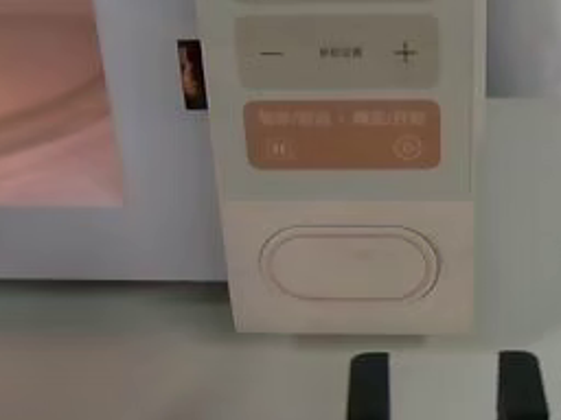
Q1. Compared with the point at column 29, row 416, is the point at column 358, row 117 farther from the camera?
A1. no

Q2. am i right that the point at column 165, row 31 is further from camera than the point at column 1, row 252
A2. no

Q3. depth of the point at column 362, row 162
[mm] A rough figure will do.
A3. 262

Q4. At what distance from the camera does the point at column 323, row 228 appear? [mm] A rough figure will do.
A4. 276

